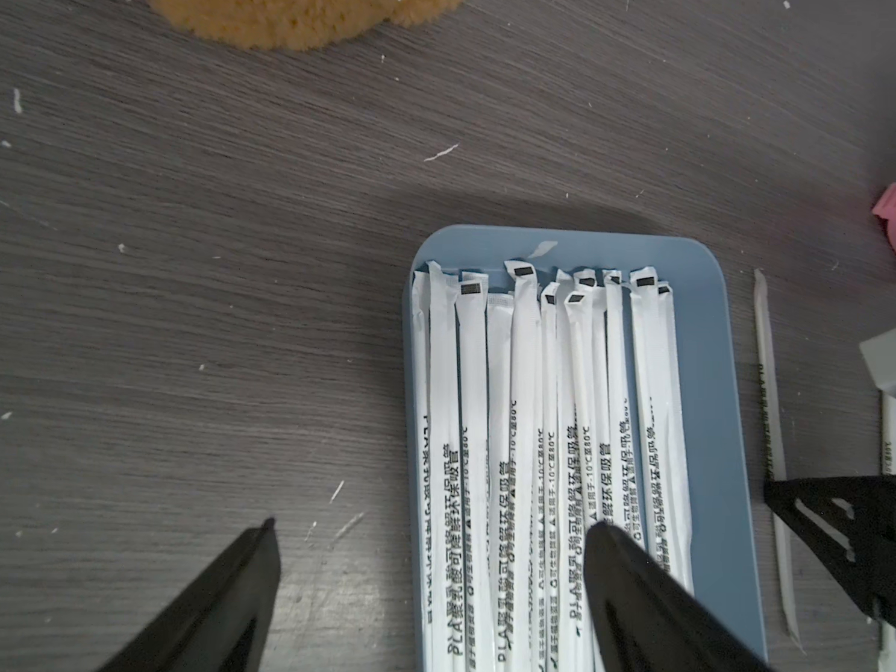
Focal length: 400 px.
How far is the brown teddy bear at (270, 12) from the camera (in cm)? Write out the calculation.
Actual span ≈ 13.0 cm
Opposite edges: (159, 12), (443, 12)
Span in pixels = 443 − 159 = 284 px
Distance from the camera = focal length × actual span ÷ span in pixels = 400 × 13.0 ÷ 284 = 18.3 cm
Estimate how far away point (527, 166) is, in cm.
24.7
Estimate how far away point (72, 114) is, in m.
0.174
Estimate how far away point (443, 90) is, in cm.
23.4
